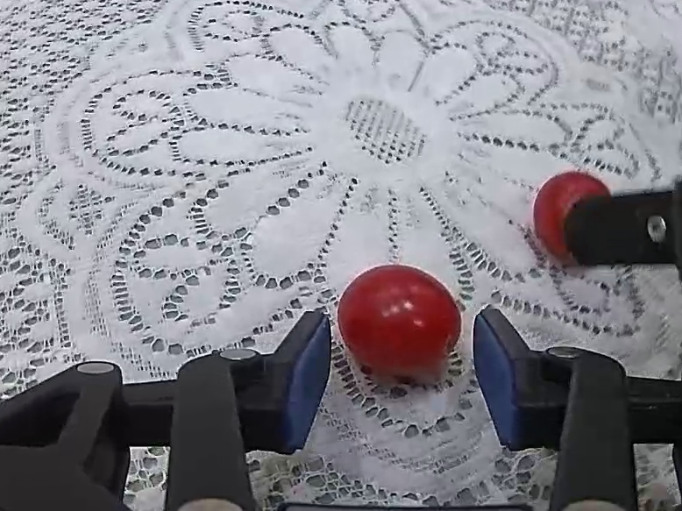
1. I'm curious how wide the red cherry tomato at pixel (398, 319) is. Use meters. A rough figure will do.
About 0.03 m.
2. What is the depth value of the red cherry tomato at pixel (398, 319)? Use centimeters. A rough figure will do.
Roughly 16 cm.
